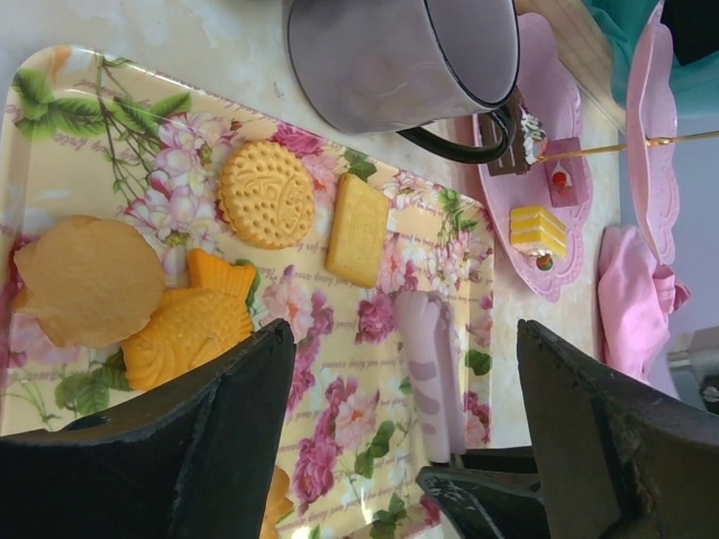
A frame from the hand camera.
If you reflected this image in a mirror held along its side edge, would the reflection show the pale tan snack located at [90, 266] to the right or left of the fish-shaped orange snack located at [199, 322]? Right
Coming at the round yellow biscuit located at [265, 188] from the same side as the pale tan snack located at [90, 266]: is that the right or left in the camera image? Left
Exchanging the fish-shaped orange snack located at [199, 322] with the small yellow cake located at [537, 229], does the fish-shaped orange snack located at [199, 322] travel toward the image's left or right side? Right
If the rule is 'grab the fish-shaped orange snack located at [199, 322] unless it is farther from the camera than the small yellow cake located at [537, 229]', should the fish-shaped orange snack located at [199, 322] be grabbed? Yes
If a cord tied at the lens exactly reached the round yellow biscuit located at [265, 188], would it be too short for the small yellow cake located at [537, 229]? Yes
